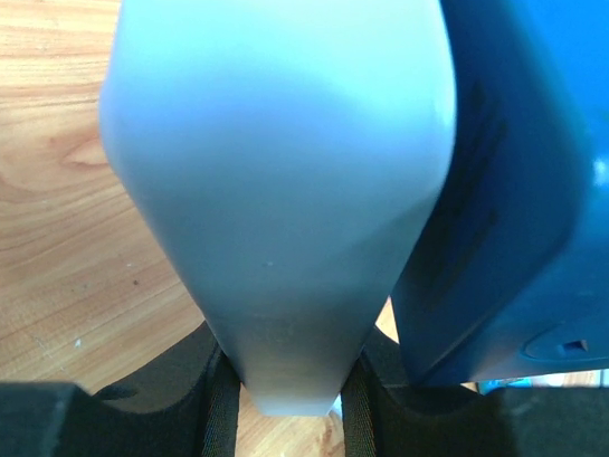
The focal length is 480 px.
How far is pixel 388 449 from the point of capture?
0.207 feet

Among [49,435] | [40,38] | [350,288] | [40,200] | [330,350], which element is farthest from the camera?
[40,38]

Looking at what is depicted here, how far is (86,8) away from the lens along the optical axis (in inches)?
8.50

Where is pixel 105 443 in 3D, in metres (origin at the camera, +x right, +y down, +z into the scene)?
(-0.018, 0.020, 0.043)

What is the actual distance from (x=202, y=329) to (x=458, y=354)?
63mm

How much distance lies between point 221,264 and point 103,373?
0.118m

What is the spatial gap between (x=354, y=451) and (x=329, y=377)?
17mm

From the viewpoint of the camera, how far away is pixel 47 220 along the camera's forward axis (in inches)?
6.40

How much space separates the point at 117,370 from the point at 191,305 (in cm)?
4.0

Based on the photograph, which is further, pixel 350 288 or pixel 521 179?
pixel 350 288

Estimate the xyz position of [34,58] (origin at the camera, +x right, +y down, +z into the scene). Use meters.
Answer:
(-0.105, -0.066, 0.186)

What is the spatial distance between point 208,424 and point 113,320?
0.336 feet

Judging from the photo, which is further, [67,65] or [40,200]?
[67,65]

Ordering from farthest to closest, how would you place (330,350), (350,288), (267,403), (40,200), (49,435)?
1. (40,200)
2. (267,403)
3. (330,350)
4. (350,288)
5. (49,435)

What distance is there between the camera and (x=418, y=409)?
63mm

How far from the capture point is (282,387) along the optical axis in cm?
11.9

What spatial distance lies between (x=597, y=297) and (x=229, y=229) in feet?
0.134

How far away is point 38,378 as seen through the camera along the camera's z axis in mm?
140

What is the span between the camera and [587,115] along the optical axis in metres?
0.039

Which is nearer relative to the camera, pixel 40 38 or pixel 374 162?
pixel 374 162

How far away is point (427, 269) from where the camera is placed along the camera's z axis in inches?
2.69

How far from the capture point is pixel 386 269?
61 mm

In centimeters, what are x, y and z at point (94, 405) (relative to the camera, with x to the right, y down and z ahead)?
(-1.8, 1.5, 4.0)
